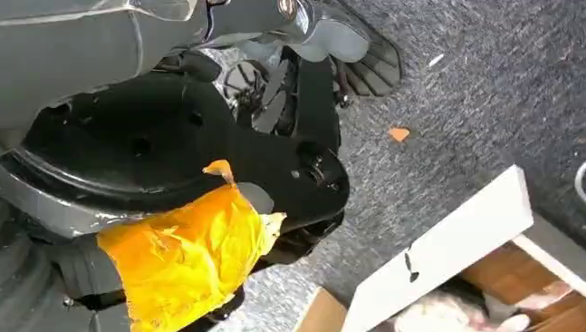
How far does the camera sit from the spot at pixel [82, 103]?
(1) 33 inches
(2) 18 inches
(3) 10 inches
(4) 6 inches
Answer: (4)
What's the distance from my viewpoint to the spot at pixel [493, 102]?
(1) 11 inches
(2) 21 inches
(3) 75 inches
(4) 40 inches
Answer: (2)
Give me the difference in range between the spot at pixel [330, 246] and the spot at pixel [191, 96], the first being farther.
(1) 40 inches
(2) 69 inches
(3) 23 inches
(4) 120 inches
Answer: (3)
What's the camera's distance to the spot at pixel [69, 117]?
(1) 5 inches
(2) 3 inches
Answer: (1)
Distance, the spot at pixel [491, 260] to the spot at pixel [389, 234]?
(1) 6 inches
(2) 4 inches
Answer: (1)
